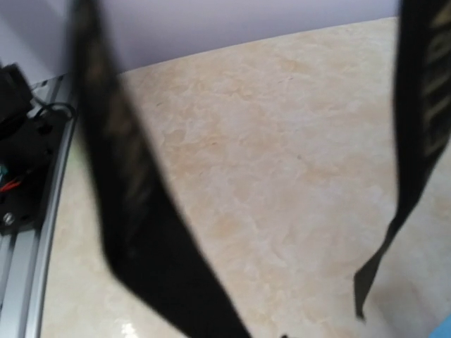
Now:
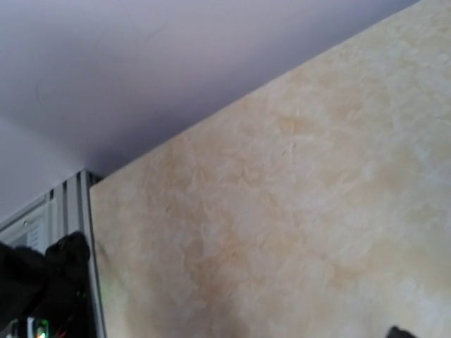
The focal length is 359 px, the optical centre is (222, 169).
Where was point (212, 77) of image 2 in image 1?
[229, 20]
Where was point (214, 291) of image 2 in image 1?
[186, 168]
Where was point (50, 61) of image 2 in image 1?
out of view
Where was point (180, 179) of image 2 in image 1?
[177, 85]
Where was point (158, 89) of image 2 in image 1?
[179, 13]
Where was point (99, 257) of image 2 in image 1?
[77, 132]
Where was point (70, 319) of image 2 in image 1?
[29, 173]
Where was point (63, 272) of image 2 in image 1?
[36, 134]
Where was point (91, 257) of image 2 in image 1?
[68, 132]
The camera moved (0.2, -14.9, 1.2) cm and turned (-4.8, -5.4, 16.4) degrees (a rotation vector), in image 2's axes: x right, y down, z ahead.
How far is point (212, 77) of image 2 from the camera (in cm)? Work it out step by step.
Match in image 1: (229, 20)
Lens distortion: too large to triangulate
Estimated depth ≈ 51.9 cm
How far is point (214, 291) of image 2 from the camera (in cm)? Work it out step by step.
Match in image 1: (186, 168)
Lens distortion: small
With the camera's turn undone = (186, 168) rotated by (4.8, 5.4, -16.4) degrees = (216, 144)
Disparity in y = 144 - 291 = -147 px
Pixels from centre = 144 - 169 = -25 px
Depth = (focal length · move down - pixels from centre · move ahead) / disparity = (359 · (-14.9) - (-25) · 1.2) / (-147) = (-5349.1 - (-30)) / (-147) = -5319.1 / (-147) = 36.2 cm
